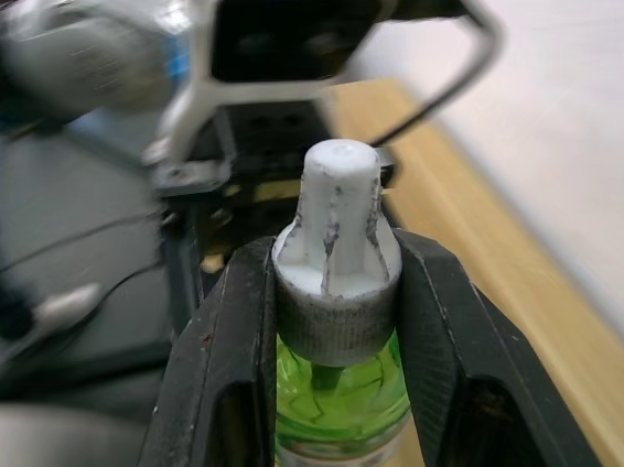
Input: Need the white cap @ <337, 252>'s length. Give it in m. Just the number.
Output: 0.044
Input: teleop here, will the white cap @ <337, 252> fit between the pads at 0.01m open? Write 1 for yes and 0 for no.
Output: 0
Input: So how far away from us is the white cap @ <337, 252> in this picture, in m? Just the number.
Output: 0.076
